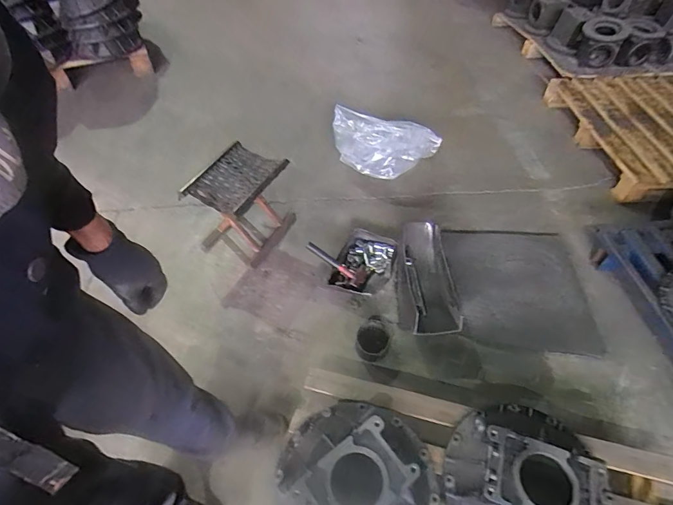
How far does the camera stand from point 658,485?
0.938 metres

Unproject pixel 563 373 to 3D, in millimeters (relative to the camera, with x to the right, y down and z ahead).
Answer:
(714, 381, 1219)

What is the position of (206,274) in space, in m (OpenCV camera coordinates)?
(-0.493, 0.084, 1.468)

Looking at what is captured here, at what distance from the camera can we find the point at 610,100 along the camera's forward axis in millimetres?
1851

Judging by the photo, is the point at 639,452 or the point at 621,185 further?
the point at 621,185

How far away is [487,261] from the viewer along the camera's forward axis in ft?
4.886

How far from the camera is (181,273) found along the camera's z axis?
4.806ft

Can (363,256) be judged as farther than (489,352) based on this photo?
Yes

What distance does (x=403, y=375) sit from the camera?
1.228m

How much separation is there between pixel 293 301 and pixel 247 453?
1.641ft

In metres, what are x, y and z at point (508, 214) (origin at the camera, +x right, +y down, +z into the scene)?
(0.726, -0.160, 1.638)

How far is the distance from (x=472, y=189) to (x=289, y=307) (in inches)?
39.35

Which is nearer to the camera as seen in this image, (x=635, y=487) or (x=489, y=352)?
(x=635, y=487)

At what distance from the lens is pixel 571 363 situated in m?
1.227

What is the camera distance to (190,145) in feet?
6.973

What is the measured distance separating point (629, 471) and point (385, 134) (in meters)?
1.424

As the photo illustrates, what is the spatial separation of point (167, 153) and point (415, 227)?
141.5cm

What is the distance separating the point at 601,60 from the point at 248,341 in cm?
221.7

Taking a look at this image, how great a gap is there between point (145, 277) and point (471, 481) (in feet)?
2.685

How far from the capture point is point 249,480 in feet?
3.371

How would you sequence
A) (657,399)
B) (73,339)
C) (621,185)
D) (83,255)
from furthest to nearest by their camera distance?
(621,185)
(657,399)
(83,255)
(73,339)

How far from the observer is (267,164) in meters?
1.418

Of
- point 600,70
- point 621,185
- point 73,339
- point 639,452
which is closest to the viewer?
point 73,339
